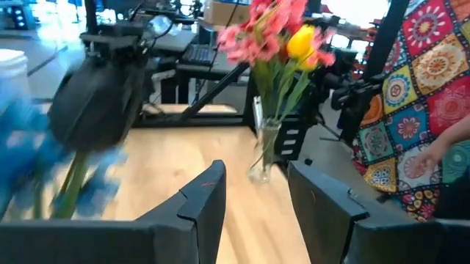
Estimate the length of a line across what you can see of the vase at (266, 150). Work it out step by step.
Physical span ≈ 4.5 cm
Edge pixels: (255, 148), (274, 153)
Apparent span = √((274 - 255)² + (153 - 148)²) = 20 px
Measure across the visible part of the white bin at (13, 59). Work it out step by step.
Physical span ≈ 32.3 cm
Edge pixels: (15, 50), (15, 89)
Apparent span = 89 - 50 = 39 px
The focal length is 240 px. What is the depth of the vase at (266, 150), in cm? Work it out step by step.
Distance = focal length · physical span / apparent span = 240 · 4.5 / 20 = 54.0 cm
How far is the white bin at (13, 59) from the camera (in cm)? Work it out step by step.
Distance = focal length · physical span / apparent span = 240 · 32.3 / 39 = 198.8 cm
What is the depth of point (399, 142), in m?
1.936
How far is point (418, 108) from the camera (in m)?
1.766
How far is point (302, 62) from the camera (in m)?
0.363
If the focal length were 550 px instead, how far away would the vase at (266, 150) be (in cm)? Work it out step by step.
Distance = focal length · physical span / apparent span = 550 · 4.5 / 20 = 123.8 cm
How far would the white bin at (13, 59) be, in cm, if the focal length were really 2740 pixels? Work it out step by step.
Distance = focal length · physical span / apparent span = 2740 · 32.3 / 39 = 2269.3 cm
